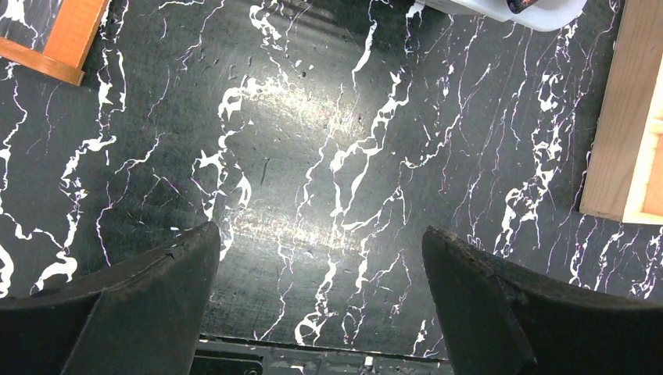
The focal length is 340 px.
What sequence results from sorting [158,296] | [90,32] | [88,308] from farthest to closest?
[90,32], [158,296], [88,308]

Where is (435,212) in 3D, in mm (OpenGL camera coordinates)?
(116, -22, -355)

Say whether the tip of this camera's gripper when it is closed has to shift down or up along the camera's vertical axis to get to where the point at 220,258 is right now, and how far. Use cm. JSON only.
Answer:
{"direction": "down", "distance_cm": 4.2}

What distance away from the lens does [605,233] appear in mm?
442

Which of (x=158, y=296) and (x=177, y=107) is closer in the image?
(x=158, y=296)

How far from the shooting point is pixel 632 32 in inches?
14.87

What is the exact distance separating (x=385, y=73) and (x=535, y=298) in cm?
27.6

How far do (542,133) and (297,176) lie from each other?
289 mm

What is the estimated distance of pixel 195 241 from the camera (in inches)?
4.75

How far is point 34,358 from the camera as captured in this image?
2.23 inches

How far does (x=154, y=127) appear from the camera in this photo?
0.862ft

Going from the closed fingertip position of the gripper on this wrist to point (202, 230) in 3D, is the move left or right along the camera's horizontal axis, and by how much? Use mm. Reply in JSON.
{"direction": "left", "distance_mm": 46}

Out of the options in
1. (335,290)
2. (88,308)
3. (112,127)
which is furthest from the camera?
(335,290)

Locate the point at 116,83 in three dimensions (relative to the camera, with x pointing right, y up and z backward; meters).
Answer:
(-0.156, 0.080, -0.250)

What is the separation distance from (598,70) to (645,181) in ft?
0.57

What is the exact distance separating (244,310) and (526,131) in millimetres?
353

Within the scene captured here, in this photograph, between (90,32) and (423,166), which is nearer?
(90,32)

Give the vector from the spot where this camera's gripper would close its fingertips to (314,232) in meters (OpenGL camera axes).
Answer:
(-0.008, -0.021, -0.169)

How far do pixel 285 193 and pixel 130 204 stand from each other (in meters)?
0.12

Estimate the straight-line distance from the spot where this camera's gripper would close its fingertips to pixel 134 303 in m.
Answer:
0.08

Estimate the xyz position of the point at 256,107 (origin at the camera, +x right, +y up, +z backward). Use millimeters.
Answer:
(-57, 70, -283)

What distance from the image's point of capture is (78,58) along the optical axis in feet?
0.72

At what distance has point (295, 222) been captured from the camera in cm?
31.1

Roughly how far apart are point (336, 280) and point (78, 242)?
0.22 meters

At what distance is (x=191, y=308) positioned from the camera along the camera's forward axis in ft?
0.38

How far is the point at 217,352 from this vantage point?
311 mm

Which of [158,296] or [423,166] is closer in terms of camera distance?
[158,296]
